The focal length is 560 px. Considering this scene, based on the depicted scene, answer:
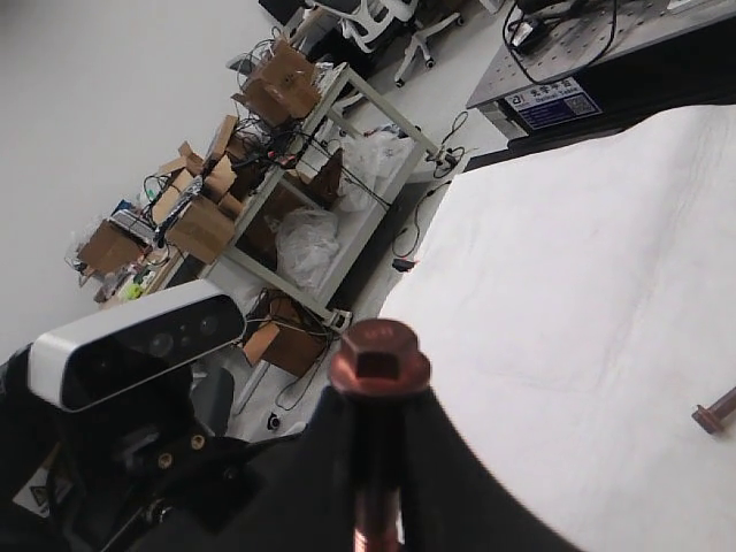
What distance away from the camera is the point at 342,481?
0.264 ft

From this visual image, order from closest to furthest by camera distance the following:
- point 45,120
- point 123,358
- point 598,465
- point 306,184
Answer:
point 123,358 < point 598,465 < point 306,184 < point 45,120

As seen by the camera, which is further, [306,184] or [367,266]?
[306,184]

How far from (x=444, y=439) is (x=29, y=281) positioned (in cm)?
413.3

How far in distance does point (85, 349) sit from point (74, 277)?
403.0cm

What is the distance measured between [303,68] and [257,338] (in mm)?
1276

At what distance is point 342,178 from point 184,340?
2.917 meters

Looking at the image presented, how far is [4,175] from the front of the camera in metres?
3.526

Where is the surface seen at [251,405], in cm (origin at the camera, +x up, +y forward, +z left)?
(-80.8, 298.7, 64.3)

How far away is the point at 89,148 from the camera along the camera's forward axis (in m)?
3.763

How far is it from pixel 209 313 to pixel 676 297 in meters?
0.391

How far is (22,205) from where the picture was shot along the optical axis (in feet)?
11.722

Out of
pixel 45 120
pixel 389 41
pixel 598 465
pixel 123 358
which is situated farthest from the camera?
pixel 389 41

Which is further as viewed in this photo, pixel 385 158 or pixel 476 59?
pixel 476 59

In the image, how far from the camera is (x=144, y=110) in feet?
12.882

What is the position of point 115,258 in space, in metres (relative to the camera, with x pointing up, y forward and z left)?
(-0.041, 3.589, 1.625)

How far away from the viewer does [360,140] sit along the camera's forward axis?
10.279ft

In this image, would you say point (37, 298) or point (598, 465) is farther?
point (37, 298)

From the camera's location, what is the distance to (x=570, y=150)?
0.677m

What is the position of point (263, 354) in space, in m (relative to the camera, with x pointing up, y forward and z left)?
(-0.464, 2.553, 0.494)

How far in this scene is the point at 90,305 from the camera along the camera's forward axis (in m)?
3.787

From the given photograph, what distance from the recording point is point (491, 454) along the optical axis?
502 mm

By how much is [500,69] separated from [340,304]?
6.964 ft
